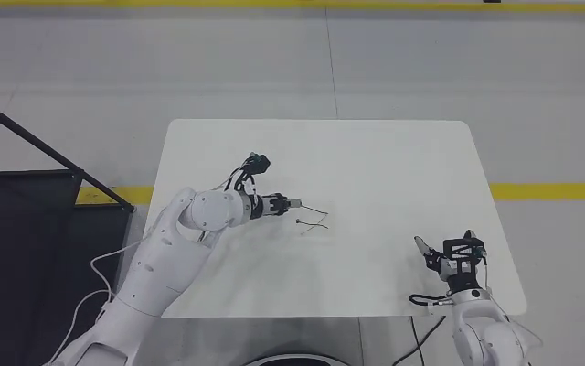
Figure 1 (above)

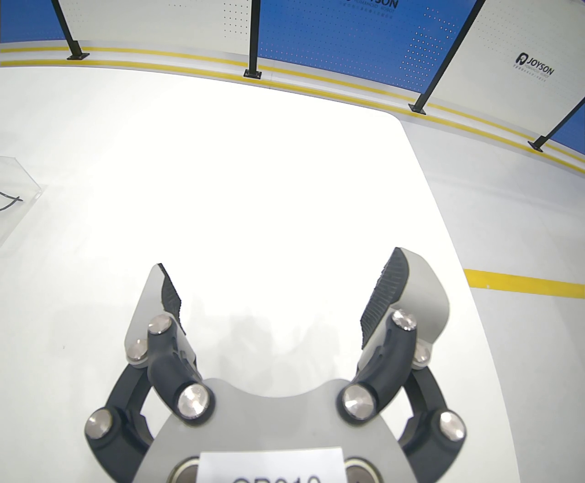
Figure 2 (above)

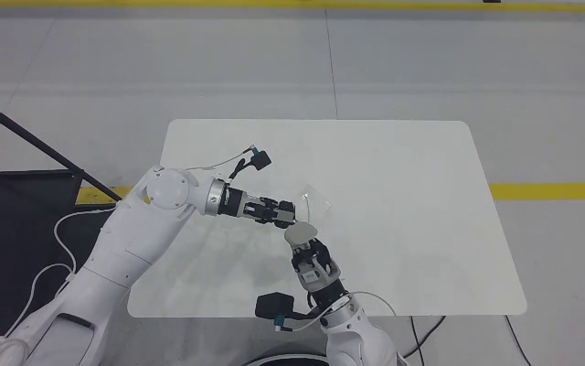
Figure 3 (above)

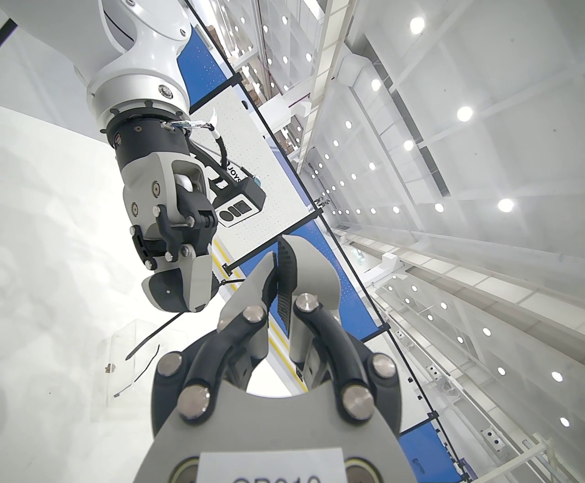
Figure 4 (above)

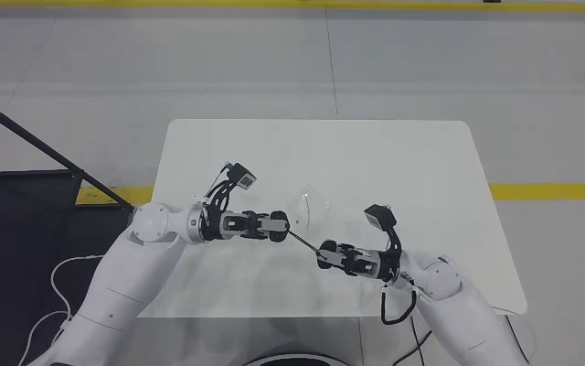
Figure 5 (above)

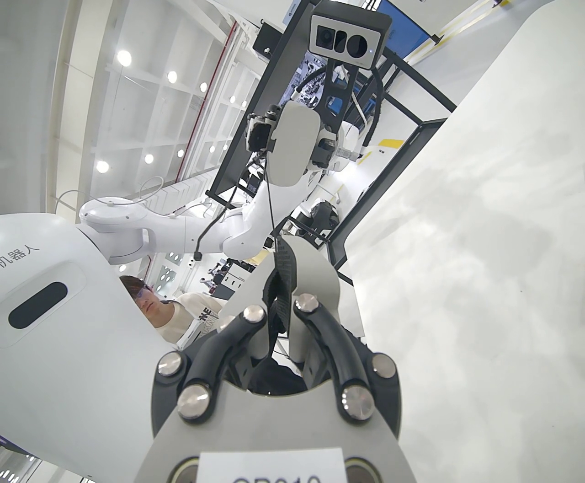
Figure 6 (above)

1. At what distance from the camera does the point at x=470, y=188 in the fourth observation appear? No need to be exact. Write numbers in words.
three thousand five hundred sixty-five millimetres
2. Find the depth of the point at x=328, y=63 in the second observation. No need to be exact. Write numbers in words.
one thousand five hundred thirty-one millimetres
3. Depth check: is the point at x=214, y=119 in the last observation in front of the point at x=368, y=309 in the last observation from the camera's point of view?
nope
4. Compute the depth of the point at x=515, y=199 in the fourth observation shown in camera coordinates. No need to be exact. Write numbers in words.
two thousand nine hundred seventy-nine millimetres
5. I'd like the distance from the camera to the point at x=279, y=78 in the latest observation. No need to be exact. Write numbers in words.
seven hundred fifty-seven millimetres
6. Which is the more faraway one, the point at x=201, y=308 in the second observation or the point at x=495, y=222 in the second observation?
the point at x=495, y=222 in the second observation
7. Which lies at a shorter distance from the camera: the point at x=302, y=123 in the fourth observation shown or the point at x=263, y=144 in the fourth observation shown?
the point at x=263, y=144 in the fourth observation shown
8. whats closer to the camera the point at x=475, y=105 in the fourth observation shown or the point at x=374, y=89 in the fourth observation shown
the point at x=475, y=105 in the fourth observation shown
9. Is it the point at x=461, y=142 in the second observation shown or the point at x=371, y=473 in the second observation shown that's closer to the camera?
the point at x=371, y=473 in the second observation shown
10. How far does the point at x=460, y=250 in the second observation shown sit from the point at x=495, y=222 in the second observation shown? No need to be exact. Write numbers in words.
four hundred seventy-three millimetres
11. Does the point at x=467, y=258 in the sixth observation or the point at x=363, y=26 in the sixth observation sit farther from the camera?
the point at x=467, y=258 in the sixth observation
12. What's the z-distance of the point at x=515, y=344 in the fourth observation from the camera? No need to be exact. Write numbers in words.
three thousand four hundred thirty-nine millimetres
